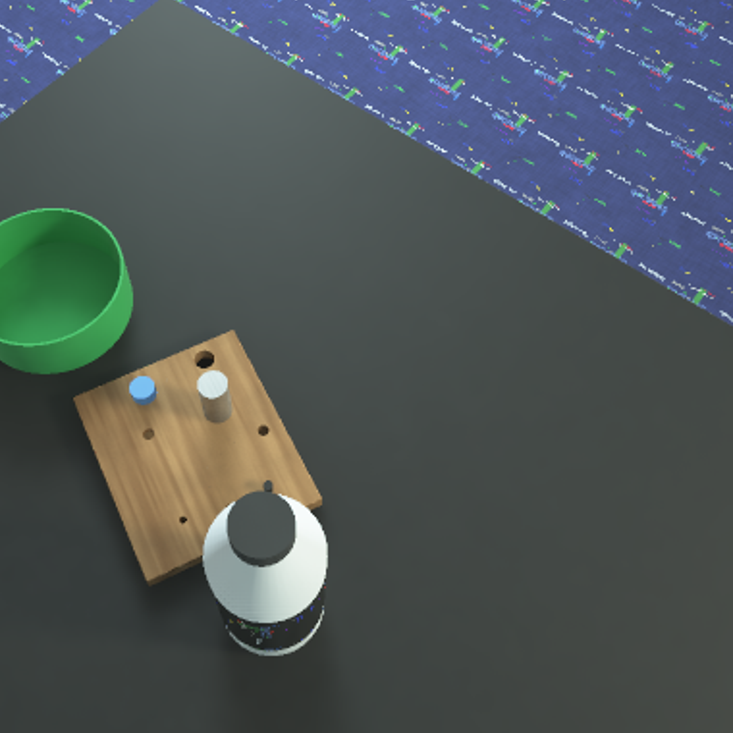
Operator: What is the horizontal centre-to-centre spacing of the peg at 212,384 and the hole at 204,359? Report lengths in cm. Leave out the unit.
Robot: 3.8
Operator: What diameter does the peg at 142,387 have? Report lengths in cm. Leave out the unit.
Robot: 1.6
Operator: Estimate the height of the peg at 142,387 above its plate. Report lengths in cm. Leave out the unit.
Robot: 0.9
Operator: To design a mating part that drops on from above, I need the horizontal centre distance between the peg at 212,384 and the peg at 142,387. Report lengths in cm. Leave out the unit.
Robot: 4.9
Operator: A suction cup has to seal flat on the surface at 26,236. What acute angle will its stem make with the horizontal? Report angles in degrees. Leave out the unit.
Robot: 1
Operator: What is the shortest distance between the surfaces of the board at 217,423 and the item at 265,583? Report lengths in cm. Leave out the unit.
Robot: 1.0
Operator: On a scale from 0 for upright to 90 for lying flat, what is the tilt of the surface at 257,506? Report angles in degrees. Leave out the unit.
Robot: 90
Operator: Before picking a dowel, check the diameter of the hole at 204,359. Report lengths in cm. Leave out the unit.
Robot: 1.3
